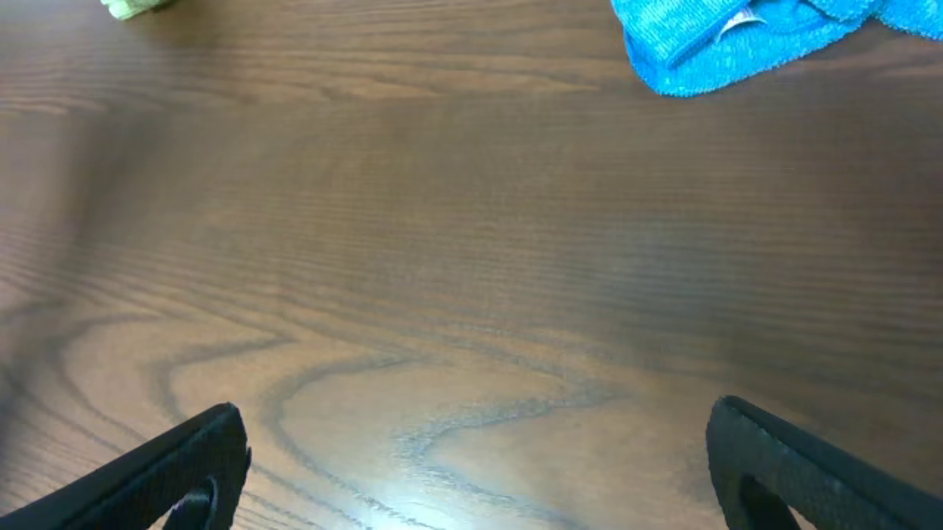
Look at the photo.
For the TCP to aim directly at the blue cloth near [688, 64], the required in-plane correction is 0.12 meters right and 0.06 meters up.
Depth-wise, along the approach, the blue cloth near [688, 64] lies in front of the fingers by 0.21 meters.
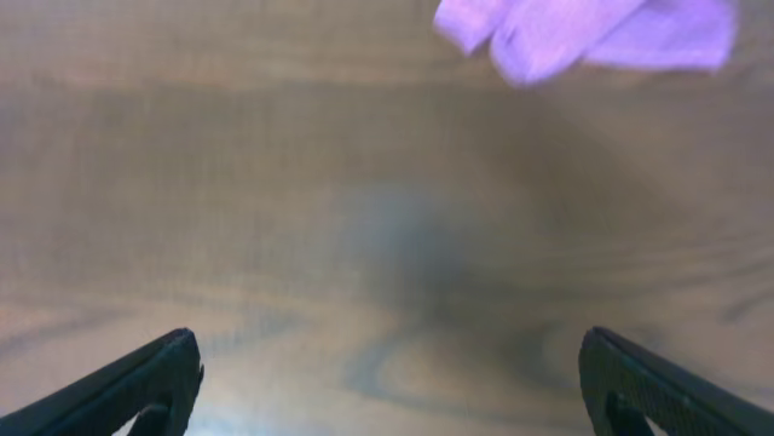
For the TCP to aim directly at the cloth near [630, 34], the required in-plane correction is 0.19 meters right and 0.07 meters up.
Depth-wise, along the approach, the cloth near [630, 34] lies in front of the fingers by 0.27 meters.
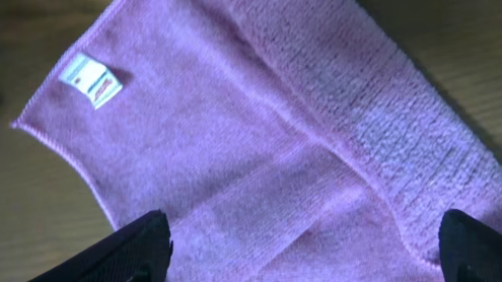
Depth-wise, along the approach, the cloth near [277, 132] lies in front of the fingers by 0.10 meters.
